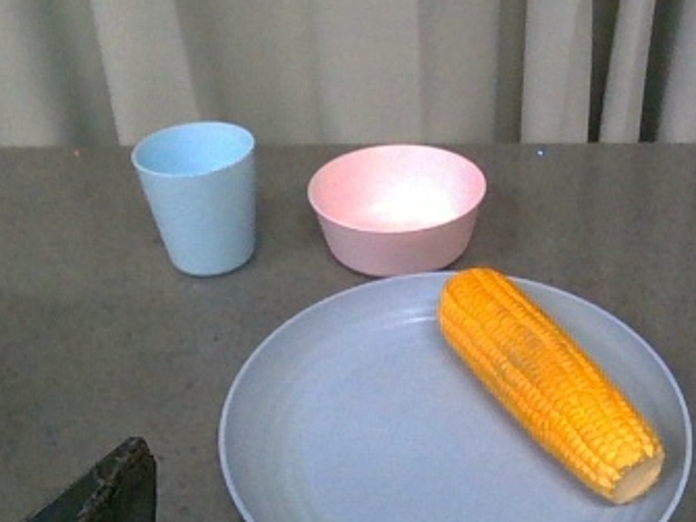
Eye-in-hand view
[request] A card covers exactly one half of the image, right or left. Which half must it be if the light blue cup near [221, 219] is hidden?
1) left
2) right
[reply] 1
[request] Assuming grippers parked at each side edge of the image and the closer one picks things up, will the left gripper pick up the light blue cup near [221, 219]?
1) no
2) yes
[reply] 2
[request] If the frame stays fixed, which way must the picture move to put the corn near [520, 354] in the centre, right or left?
1) right
2) left
[reply] 2
